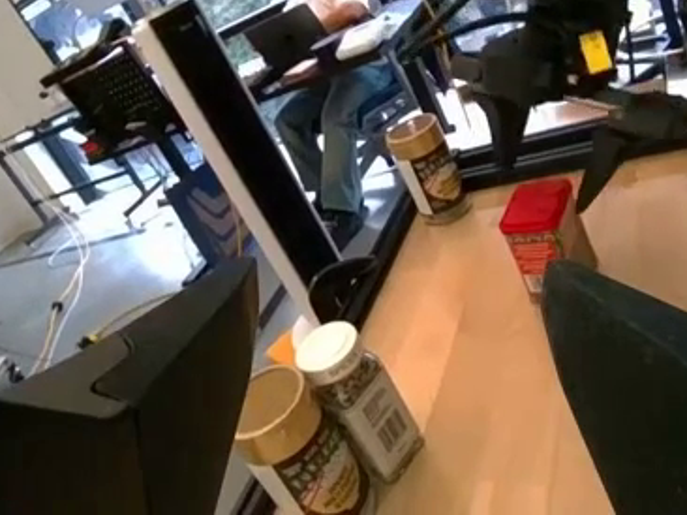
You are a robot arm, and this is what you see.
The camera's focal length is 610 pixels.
(1) Is the red lid neither left of the centre nor in the exact middle of the photo? Return JSON.
Solution: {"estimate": "yes"}
(2) Which way, right or left, should the view swing so the shot moves off the red lid and onto the white-lidded jar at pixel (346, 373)? Return JSON.
Solution: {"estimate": "left"}
